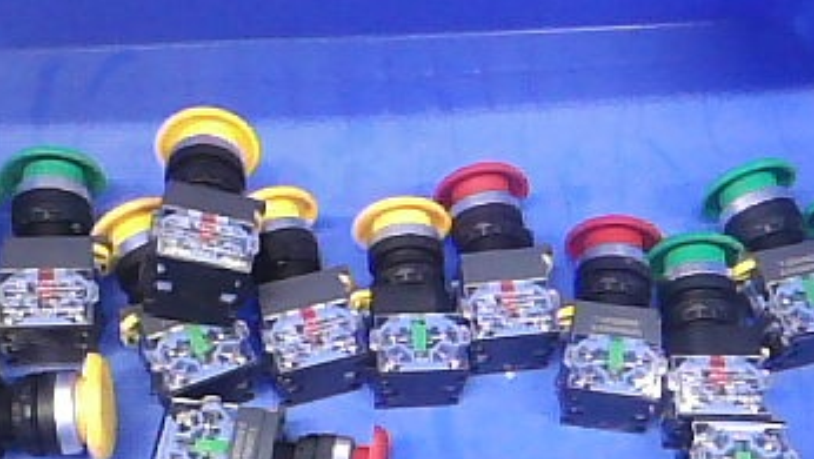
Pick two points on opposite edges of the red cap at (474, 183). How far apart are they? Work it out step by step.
True size ≈ 3.6 cm
Edge pixels: (435, 189), (526, 177)
Size in the image = sqrt((526 - 435)^2 + (189 - 177)^2) = 92 px
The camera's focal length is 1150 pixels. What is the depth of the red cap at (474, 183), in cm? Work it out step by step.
Distance = focal length * true size / size in the image = 1150 * 3.6 / 92 = 45.0 cm
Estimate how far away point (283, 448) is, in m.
0.39
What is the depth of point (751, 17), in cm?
54.2
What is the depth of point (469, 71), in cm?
51.8
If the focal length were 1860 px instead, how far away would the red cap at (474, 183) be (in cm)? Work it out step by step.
Distance = focal length * true size / size in the image = 1860 * 3.6 / 92 = 72.8 cm
